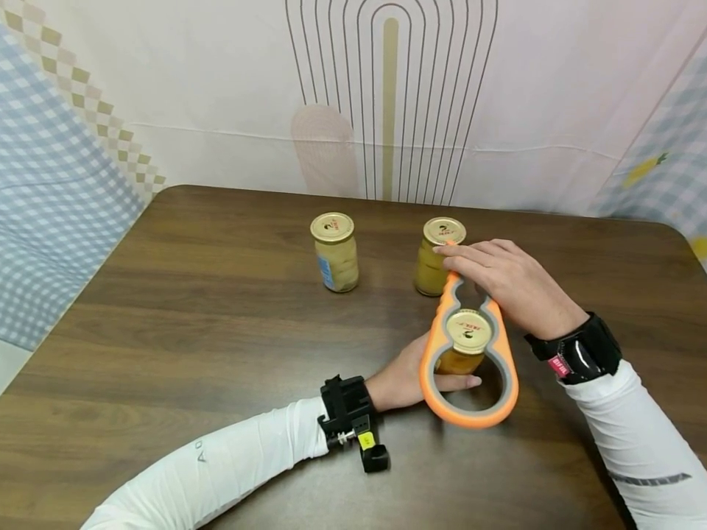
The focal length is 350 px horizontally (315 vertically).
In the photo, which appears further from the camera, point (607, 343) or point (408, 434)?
point (408, 434)

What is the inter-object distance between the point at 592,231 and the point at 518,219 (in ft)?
0.444

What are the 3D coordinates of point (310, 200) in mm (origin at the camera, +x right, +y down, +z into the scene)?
(-82, -138, 693)

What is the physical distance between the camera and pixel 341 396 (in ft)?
1.284

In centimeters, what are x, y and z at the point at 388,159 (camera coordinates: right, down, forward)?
(5.9, -19.5, 58.1)

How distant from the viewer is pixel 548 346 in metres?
0.329

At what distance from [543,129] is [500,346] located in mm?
390

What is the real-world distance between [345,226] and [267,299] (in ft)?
0.634

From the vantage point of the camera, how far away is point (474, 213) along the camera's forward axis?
668mm

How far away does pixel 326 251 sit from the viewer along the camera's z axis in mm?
476

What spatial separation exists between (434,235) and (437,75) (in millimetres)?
233

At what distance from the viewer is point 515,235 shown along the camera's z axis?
0.621 m

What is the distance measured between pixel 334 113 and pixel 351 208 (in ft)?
0.641

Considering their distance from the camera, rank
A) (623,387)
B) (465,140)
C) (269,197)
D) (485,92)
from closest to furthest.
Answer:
(623,387), (485,92), (465,140), (269,197)

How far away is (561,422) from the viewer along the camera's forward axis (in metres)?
0.407

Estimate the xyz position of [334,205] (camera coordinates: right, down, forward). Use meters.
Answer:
(-0.035, -0.125, 0.679)

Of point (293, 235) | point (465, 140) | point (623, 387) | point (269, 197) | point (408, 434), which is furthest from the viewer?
point (269, 197)

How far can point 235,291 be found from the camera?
564 millimetres

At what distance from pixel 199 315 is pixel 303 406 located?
24.0 centimetres

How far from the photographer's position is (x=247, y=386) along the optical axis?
0.471m

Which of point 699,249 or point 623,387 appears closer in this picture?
point 623,387

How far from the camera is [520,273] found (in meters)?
0.345

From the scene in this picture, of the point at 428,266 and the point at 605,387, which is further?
the point at 428,266
